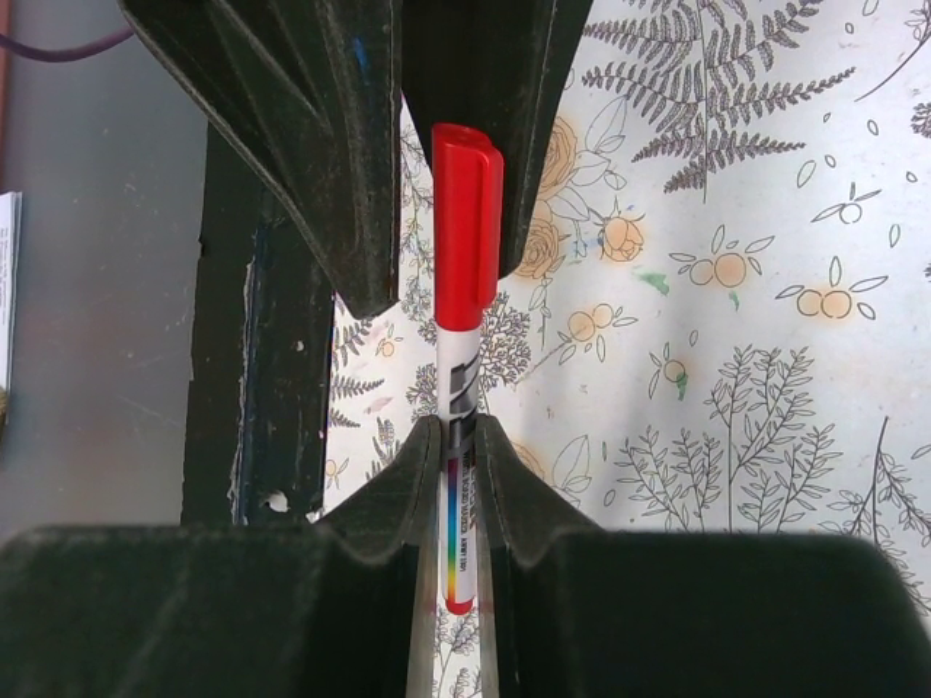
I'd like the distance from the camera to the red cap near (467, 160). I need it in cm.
10.6 centimetres
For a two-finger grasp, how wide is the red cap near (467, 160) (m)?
0.013 metres
